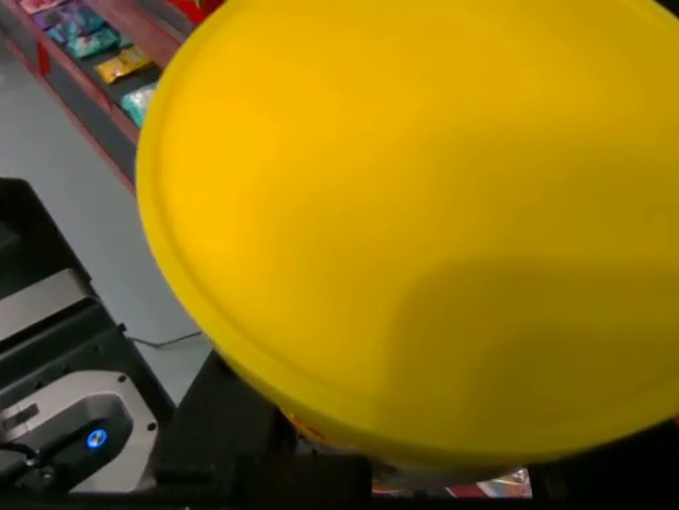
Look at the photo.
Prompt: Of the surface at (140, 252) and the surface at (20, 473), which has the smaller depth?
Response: the surface at (20, 473)

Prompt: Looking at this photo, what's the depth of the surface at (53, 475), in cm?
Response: 39.6 cm

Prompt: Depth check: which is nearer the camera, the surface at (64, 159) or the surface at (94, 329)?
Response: the surface at (94, 329)

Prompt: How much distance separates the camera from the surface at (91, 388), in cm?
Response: 42.1 cm

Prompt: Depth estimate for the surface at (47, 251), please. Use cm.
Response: 52.0 cm

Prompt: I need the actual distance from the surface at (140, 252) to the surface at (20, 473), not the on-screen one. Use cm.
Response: 115.5 cm

